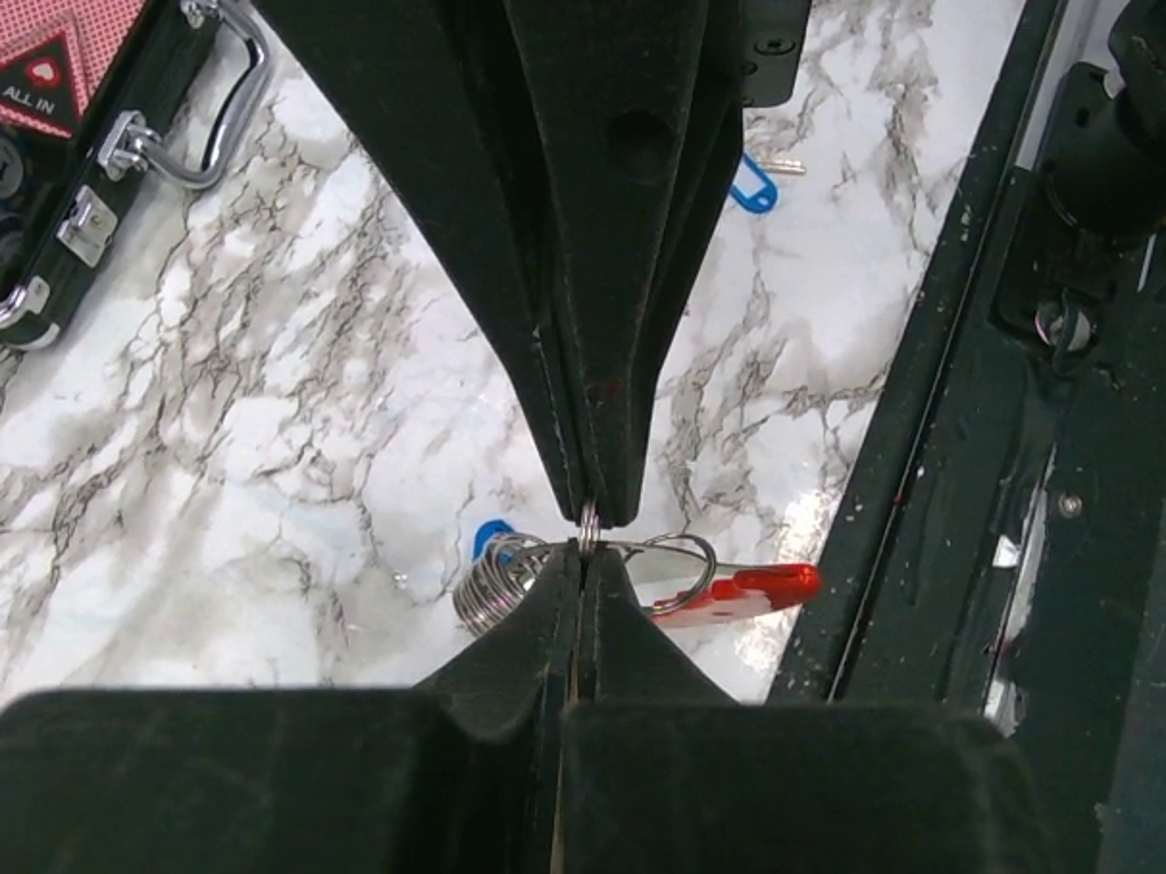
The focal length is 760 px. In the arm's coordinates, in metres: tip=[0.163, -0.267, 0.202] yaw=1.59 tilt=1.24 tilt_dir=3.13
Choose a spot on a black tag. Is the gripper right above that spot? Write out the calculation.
Black tag: pixel (35, 77)
Where the gripper would land: (569, 667)
Gap right in the image ≈ -0.263 m
Gap up in the image ≈ 0.271 m
Image right, in the arm's axes = (cos(yaw), sin(yaw)) = (cos(1.59), sin(1.59)) = (-0.019, 1.000)
Image up, in the arm's axes = (-sin(yaw), cos(yaw)) = (-1.000, -0.019)
Move = gap right × image right + gap up × image up = -0.263 × (-0.019, 1.000) + 0.271 × (-1.000, -0.019) = (-0.266, -0.268) m
Target = tip + move = (0.163, -0.267) + (-0.266, -0.268) = (-0.103, -0.535) m
Length of the move = √((-0.266)² + (-0.268)²) = 0.378 m
Lined up (within 0.02 m)? 0.378 ≥ 0.02, so no
